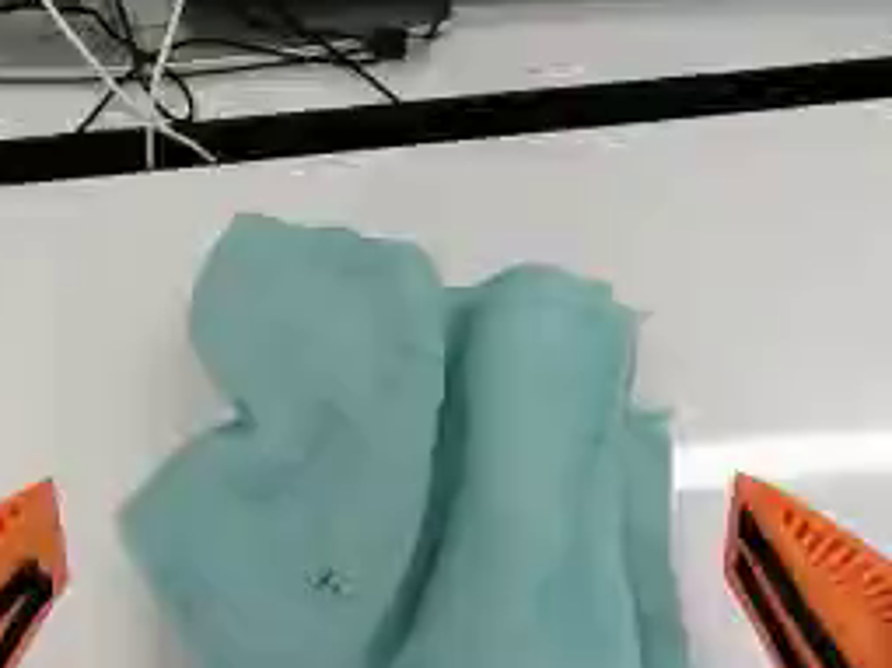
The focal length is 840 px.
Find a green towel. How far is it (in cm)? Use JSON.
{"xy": [411, 564], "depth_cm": 28.9}
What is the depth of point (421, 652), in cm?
27.3
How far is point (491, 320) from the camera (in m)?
0.339
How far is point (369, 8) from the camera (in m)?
0.462
